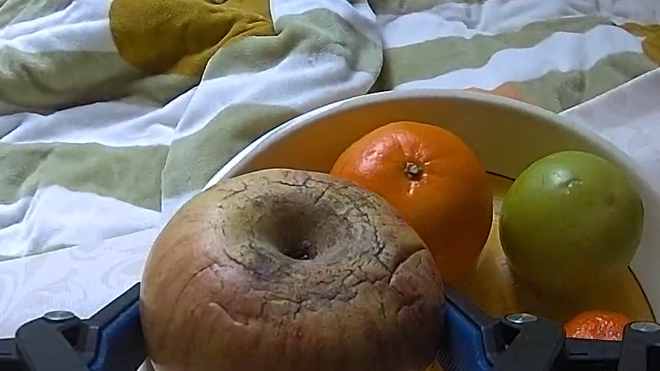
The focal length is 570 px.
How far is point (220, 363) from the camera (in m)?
0.10
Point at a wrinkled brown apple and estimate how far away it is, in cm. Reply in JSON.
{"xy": [293, 302], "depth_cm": 10.0}
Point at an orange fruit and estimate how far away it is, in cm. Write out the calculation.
Position in the image: (415, 165)
Edge pixels: (371, 132), (486, 241)
Size in pixels = √((486 - 371)² + (241 - 132)²) = 158 px
Actual size ≈ 5.2 cm
Distance from the camera = focal length × actual size / size in pixels = 570 × 5.2 / 158 = 18.8 cm
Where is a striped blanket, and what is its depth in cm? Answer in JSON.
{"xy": [23, 69], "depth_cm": 51.7}
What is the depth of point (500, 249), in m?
0.20
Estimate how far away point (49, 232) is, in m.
0.41
